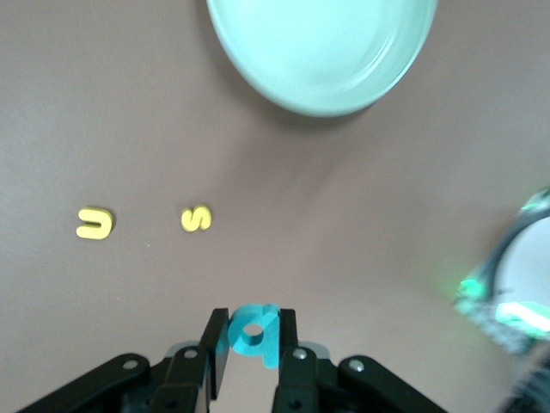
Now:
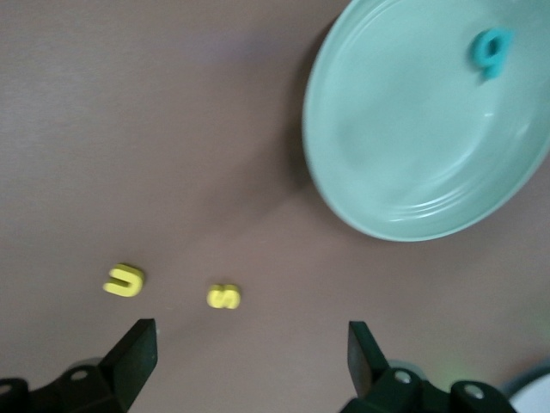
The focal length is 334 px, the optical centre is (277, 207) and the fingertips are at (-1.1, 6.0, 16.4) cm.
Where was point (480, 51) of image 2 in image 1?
out of view
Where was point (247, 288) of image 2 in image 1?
[217, 206]
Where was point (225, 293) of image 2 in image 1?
[196, 215]
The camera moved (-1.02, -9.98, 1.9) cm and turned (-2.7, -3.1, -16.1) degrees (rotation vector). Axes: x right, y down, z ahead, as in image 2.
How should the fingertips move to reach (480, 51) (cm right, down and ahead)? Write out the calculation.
In image 1: out of view, so can't triangulate
Depth by eye: about 23.2 cm
Right of the camera: about 14.4 cm
Down from the camera: about -11.0 cm
From the fingertips = (right, down, depth) - fingertips = (14.4, -11.0, 23.2) - (-1.1, 6.0, 16.4) = (15.5, -17.0, 6.8) cm
Between the fingers? no
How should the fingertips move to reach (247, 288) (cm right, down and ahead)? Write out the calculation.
In image 1: (217, 206)
Lens distortion: small
Corrected for the turn = (217, 206) rotated by (2.7, 3.1, 16.1) degrees = (240, 177)
Parallax in y = 177 - 288 = -111 px
Pixels from centre = 177 - 207 = -30 px
Depth = (focal length * move down - pixels from centre * move ahead) / parallax = (334 * (-9.98) - (-30) * 1.9) / (-111) = (-3333.32 - (-57)) / (-111) = -3276.32 / (-111) = 29.5 cm
Right of the camera = (x - centre x) * depth / focal length = (247 - 277) * 29.5 / 334 = -2.6 cm
Down from the camera = (y - centre y) * depth / focal length = (288 - 207) * 29.5 / 334 = 7.2 cm
From the fingertips = (right, down, depth) - fingertips = (-2.6, 7.2, 29.5) - (-1.1, 6.0, 16.4) = (-1.5, 1.2, 13.1) cm
Between the fingers? no
